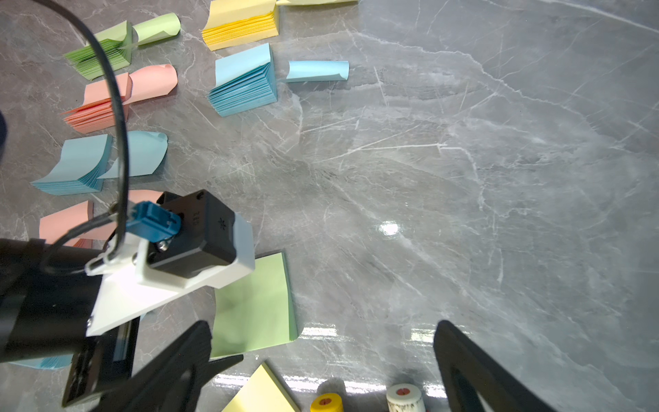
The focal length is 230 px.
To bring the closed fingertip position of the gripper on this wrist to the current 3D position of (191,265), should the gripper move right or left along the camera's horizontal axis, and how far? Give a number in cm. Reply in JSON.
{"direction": "left", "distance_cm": 6.7}

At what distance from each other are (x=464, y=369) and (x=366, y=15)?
346mm

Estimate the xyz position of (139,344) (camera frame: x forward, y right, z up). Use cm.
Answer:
(25.1, -19.9, -14.6)

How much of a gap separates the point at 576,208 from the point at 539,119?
8.4 cm

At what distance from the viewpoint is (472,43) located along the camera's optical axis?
0.26 m

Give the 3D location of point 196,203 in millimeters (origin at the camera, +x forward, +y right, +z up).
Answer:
(122, -67, -1)

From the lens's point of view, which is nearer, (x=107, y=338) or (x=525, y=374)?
(x=107, y=338)

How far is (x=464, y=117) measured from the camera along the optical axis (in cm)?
23.8

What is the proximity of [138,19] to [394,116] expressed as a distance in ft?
1.46

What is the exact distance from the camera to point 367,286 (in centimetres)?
21.9

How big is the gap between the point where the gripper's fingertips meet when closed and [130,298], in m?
0.11

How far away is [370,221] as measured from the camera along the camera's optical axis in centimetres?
23.3

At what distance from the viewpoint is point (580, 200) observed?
0.20 metres

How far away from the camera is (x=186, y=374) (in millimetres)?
80

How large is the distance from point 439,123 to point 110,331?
0.31 metres

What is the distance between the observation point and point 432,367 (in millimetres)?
195

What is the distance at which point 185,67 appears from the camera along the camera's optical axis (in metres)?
0.33

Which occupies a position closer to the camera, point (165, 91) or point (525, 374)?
point (525, 374)

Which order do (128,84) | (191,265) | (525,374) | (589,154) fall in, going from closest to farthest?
(191,265), (525,374), (589,154), (128,84)

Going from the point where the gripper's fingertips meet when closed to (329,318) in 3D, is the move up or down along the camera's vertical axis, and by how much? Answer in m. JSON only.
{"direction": "down", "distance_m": 0.054}

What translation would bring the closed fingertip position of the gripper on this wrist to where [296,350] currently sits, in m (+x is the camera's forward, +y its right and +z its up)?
(0.124, -0.026, -0.082)

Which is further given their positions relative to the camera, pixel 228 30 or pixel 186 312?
pixel 228 30

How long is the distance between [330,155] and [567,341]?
0.25 metres

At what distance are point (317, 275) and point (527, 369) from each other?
0.602 feet

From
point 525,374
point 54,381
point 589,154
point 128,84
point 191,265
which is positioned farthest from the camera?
point 128,84

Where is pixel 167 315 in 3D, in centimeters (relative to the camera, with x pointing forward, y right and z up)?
(25.3, -17.0, -11.7)

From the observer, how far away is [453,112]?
0.793 feet
